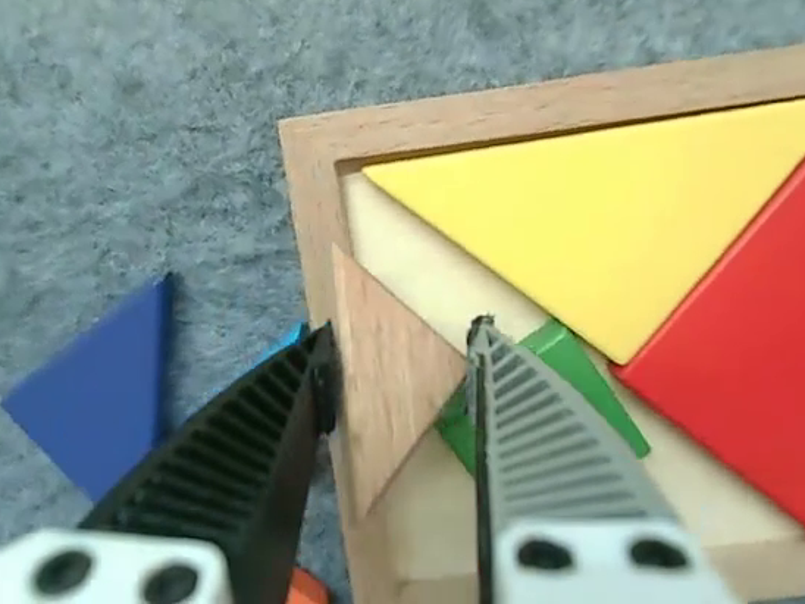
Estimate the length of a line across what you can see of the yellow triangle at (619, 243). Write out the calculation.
True size ≈ 4.7 cm
Endpoints: (601, 129), (636, 351)
Size in pixels = √((636 - 601)² + (351 - 129)²) = 225 px
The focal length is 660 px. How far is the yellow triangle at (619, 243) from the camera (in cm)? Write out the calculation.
Depth = focal length × true size / size in pixels = 660 × 4.7 / 225 = 13.8 cm
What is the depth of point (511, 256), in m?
0.14
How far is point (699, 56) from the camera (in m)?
0.14
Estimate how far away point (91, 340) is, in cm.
14.2
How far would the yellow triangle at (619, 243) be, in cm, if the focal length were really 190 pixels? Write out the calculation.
Depth = focal length × true size / size in pixels = 190 × 4.7 / 225 = 4.0 cm
